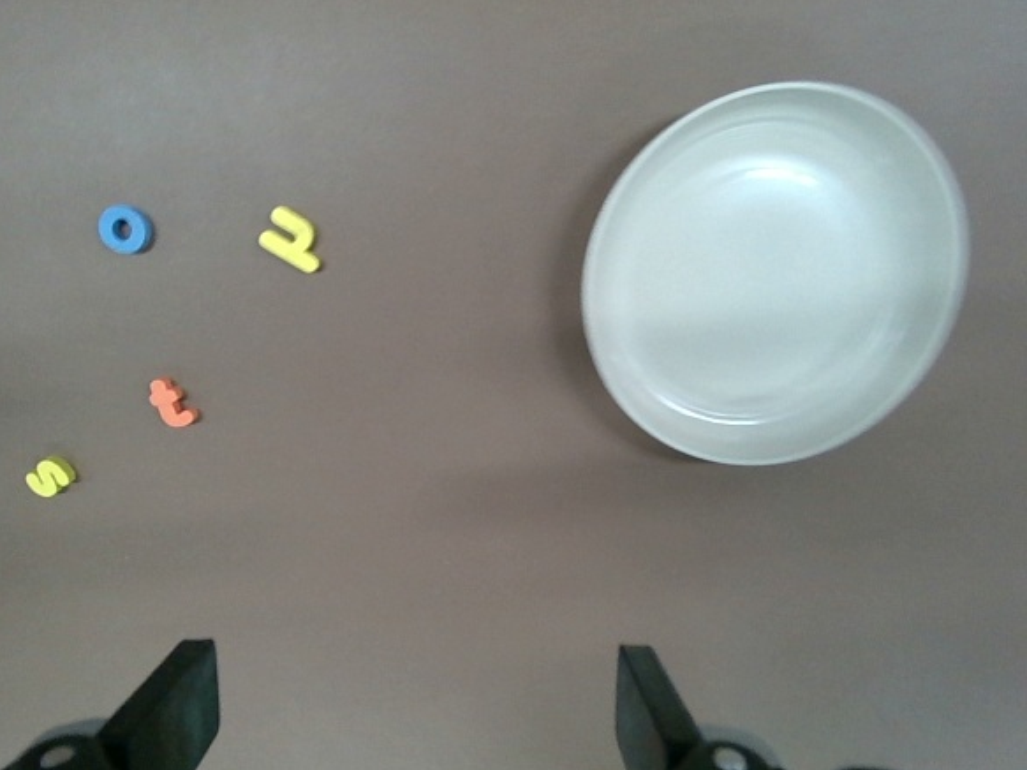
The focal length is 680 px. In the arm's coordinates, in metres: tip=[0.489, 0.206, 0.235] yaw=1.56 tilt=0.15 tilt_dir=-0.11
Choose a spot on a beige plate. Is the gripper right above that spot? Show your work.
Beige plate: at (775, 272)
Spot straight below the gripper: (450, 403)
Error right in the image ≈ 0.180 m
Error up in the image ≈ 0.074 m
Image right, in the arm's axes = (cos(yaw), sin(yaw)) = (cos(1.56), sin(1.56)) = (0.011, 1.000)
Image up, in the arm's axes = (-sin(yaw), cos(yaw)) = (-1.000, 0.011)
Move = error right × image right + error up × image up = 0.180 × (0.011, 1.000) + 0.074 × (-1.000, 0.011) = (-0.072, 0.181) m
New position = tip + move = (0.489, 0.206) + (-0.072, 0.181) = (0.417, 0.387) m
Length of the move = √((-0.072)² + 0.181²) = 0.195 m
Lined up (within 0.02 m)? 0.195 ≥ 0.02, so no
